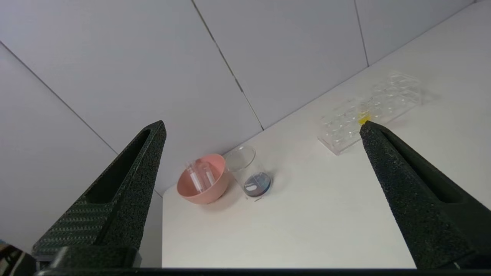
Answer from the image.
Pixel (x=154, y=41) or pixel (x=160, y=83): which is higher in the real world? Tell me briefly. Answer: The one that's higher is pixel (x=154, y=41).
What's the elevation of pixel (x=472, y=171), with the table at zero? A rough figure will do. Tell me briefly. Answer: Measured up from the table, pixel (x=472, y=171) is at 0 inches.
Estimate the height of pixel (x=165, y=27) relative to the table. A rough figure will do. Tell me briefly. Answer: Pixel (x=165, y=27) is 15 inches above the table.
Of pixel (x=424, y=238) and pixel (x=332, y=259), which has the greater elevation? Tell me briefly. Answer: Of pixel (x=424, y=238) and pixel (x=332, y=259), pixel (x=424, y=238) is higher.
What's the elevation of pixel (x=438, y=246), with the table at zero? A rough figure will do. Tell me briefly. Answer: Measured up from the table, pixel (x=438, y=246) is at 14 inches.
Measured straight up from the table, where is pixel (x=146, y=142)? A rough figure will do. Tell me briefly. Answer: Relative to the table, the height of pixel (x=146, y=142) is 16 inches.
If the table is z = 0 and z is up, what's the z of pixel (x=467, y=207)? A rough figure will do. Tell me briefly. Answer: Measured up from the table, pixel (x=467, y=207) is at 14 inches.
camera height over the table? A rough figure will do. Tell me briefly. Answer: The lens's height over the table is 18 inches.
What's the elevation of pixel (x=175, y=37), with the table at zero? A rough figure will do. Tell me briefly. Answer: Pixel (x=175, y=37) is 14 inches above the table.
